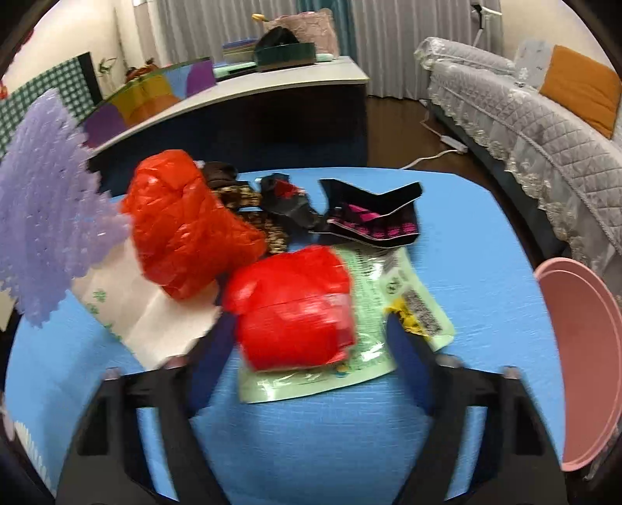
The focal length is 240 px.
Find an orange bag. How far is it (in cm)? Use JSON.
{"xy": [189, 239], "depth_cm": 10.3}
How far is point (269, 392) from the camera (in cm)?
11.1
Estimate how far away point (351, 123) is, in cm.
21.4
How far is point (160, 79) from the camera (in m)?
0.238
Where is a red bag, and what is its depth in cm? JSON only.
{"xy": [290, 300], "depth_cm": 10.8}
